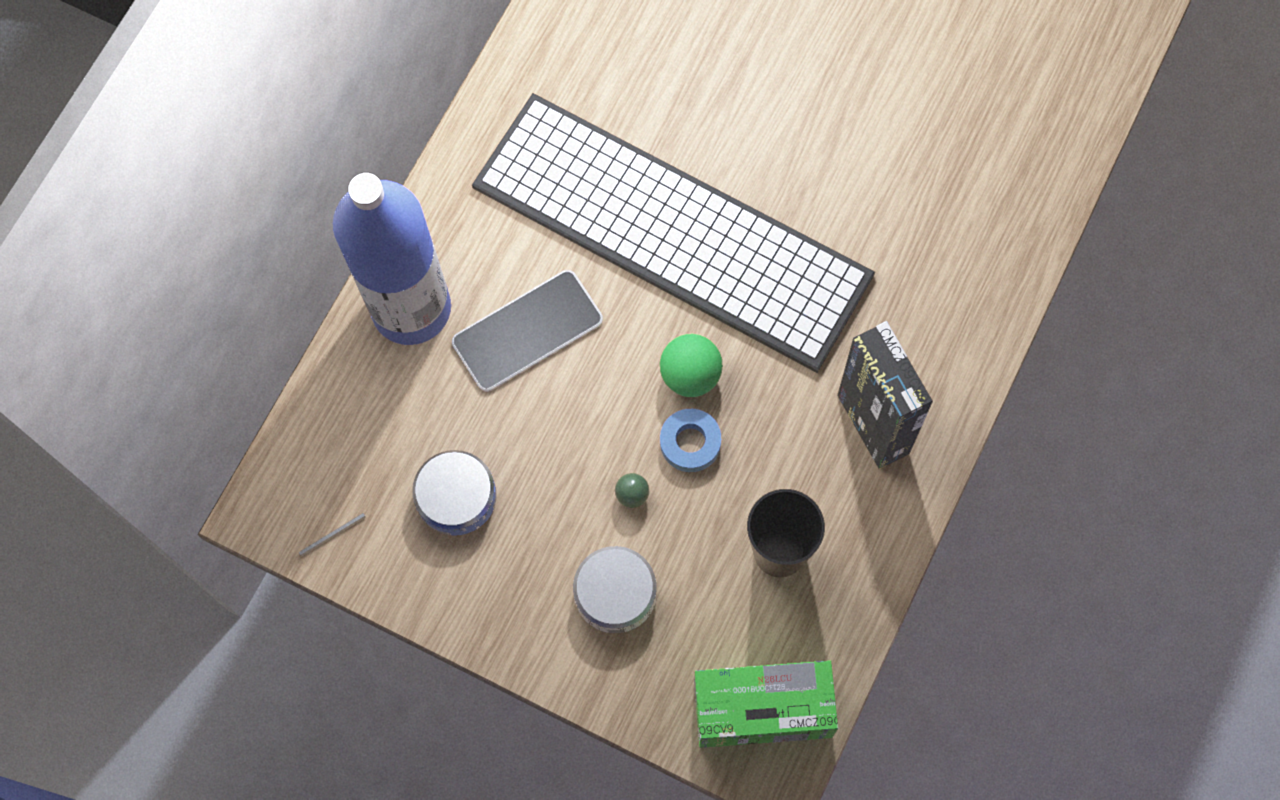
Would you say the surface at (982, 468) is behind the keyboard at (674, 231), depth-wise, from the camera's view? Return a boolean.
true
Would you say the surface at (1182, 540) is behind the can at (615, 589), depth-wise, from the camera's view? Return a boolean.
true
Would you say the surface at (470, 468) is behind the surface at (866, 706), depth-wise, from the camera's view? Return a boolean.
false
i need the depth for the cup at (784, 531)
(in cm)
around 191 cm
